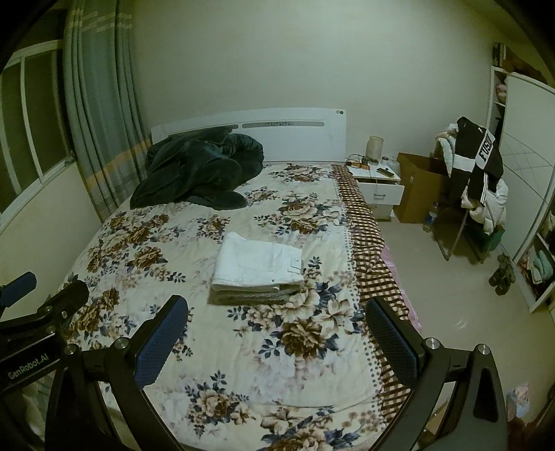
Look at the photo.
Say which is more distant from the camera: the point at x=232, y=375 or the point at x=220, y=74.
point at x=220, y=74
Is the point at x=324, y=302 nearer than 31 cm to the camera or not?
nope
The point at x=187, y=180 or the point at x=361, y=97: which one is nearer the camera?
point at x=187, y=180
